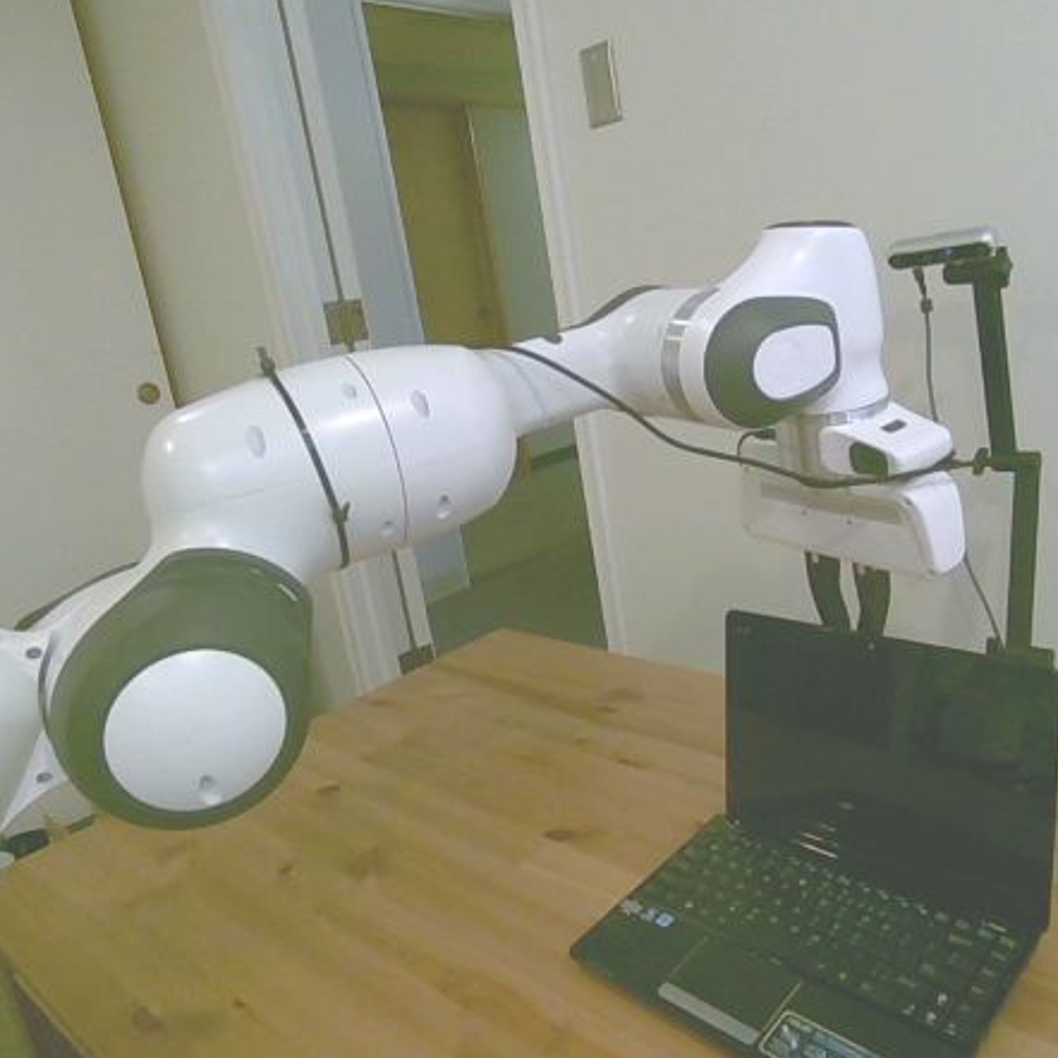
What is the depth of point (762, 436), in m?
0.776
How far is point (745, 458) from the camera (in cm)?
78.1
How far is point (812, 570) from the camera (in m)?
0.776
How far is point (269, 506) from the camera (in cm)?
44.7
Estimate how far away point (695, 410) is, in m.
0.631
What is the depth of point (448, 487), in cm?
48.9
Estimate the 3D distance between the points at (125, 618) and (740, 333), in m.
0.373
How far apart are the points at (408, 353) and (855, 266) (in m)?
0.315
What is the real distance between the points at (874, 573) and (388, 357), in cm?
40.5
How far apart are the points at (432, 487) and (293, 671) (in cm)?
11.6
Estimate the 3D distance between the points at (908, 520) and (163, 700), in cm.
48.2
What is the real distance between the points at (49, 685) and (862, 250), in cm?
53.5
